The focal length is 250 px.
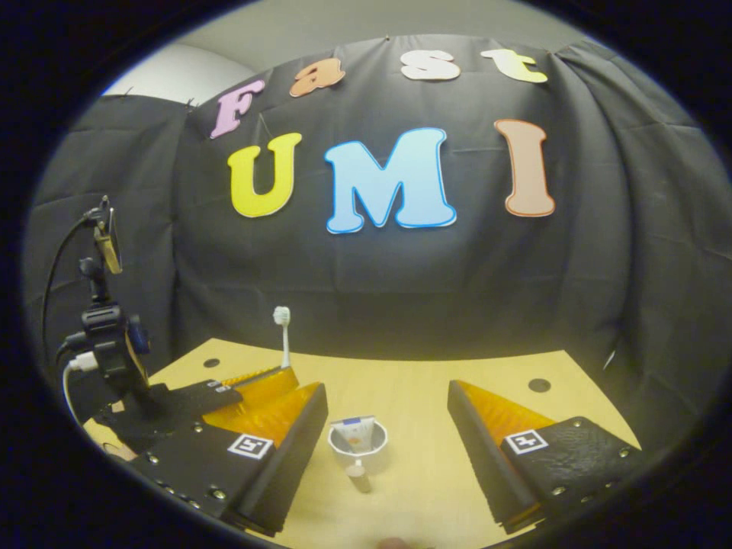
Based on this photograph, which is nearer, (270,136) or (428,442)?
(428,442)

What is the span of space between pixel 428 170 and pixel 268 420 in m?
0.629

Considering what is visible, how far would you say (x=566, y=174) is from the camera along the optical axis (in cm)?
43.6

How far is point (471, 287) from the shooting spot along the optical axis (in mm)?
559

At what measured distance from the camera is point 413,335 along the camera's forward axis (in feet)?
2.025

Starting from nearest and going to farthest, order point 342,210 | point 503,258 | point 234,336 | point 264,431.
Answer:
1. point 264,431
2. point 503,258
3. point 342,210
4. point 234,336

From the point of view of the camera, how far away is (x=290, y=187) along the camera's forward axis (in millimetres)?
699

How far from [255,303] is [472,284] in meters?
0.667

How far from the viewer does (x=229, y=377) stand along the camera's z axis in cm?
48.1

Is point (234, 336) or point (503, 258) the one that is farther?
point (234, 336)

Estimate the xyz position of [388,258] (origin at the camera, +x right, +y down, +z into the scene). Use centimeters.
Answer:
(5.6, -4.7, 61.2)

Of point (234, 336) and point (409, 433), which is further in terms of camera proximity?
point (234, 336)

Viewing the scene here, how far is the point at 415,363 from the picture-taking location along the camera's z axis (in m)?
0.526

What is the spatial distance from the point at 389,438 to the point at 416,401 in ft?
0.360

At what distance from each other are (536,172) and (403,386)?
0.657 meters

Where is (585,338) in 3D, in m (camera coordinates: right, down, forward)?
(0.631, 0.207, 0.469)

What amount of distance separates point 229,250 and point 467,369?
32.82 inches

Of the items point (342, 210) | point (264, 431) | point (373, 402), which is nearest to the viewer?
point (264, 431)

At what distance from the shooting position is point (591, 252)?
441mm

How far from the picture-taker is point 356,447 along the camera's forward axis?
0.247 metres

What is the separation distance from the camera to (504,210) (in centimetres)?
50.2

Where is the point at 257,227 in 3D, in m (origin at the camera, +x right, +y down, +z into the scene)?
(-0.356, -0.173, 0.732)

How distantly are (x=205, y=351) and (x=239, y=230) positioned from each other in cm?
45.8
